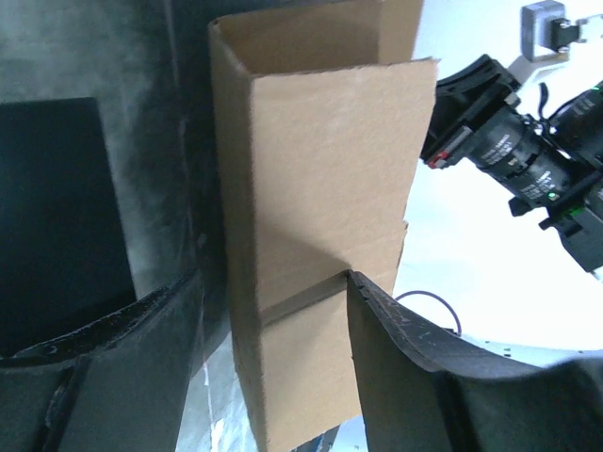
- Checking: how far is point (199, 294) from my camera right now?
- 14.1 cm
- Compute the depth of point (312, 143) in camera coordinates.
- 11.2 cm
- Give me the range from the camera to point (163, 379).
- 10.1 cm
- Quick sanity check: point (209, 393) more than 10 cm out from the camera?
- yep
